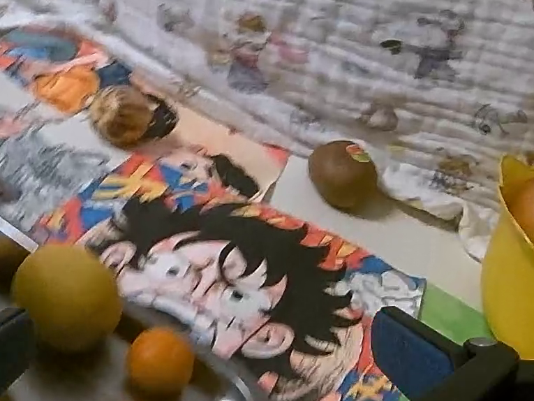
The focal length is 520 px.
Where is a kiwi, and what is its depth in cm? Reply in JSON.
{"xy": [342, 174], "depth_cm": 43.1}
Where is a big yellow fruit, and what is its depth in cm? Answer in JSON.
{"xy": [68, 298], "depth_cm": 25.3}
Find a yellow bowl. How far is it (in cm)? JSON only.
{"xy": [518, 291], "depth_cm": 29.0}
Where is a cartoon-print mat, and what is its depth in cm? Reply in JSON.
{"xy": [267, 263], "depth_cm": 36.3}
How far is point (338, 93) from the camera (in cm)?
45.6
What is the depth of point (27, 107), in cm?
48.0
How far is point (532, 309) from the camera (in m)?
0.28
